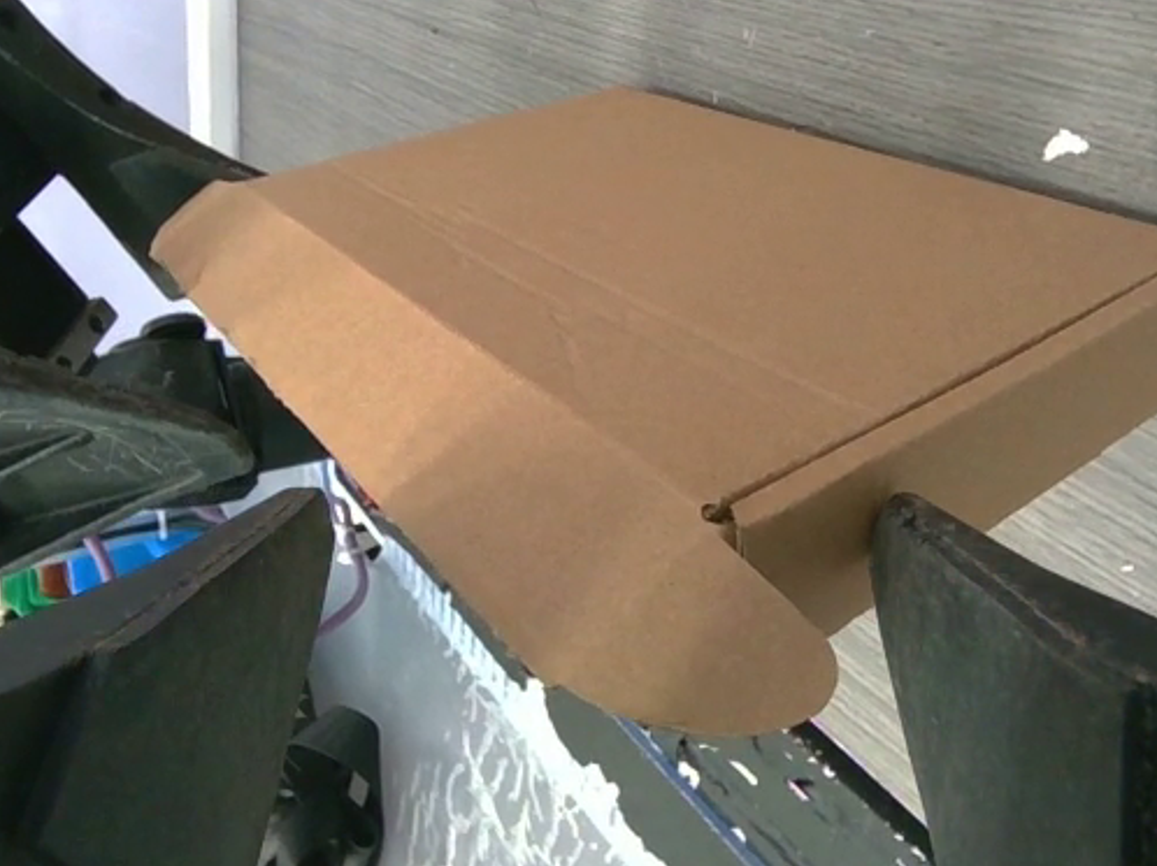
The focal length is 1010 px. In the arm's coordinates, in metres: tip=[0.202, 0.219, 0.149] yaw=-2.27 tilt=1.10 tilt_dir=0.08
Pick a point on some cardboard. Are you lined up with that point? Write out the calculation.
Cardboard: at (642, 326)
Going straight down, the gripper lands at: (592, 508)
Error right in the image ≈ -0.020 m, after correcting for the viewing angle (in raw pixels, the point is right of the landing spot)
Error up in the image ≈ 0.022 m
Image right, in the arm's axes = (cos(yaw), sin(yaw)) = (cos(-2.27), sin(-2.27)) = (-0.644, -0.765)
Image up, in the arm's axes = (-sin(yaw), cos(yaw)) = (0.765, -0.644)
Move = error right × image right + error up × image up = -0.020 × (-0.644, -0.765) + 0.022 × (0.765, -0.644) = (0.030, 0.001) m
New position = tip + move = (0.202, 0.219) + (0.030, 0.001) = (0.232, 0.220) m
Distance to move = √(0.030² + 0.001²) = 0.030 m
Lined up (within 0.02 m)? 0.030 ≥ 0.02, so no
